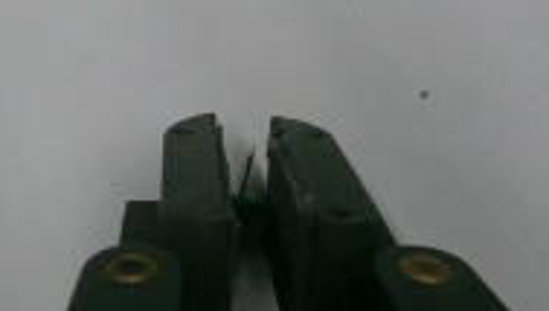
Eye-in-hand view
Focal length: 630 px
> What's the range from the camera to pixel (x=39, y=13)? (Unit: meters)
0.124
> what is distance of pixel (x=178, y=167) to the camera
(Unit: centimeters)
8.1
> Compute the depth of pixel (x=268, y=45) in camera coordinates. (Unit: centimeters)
12.4
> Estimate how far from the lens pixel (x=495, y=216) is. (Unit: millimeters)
116
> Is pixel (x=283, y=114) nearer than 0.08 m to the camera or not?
Nope
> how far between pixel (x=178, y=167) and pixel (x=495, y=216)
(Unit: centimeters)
6.1
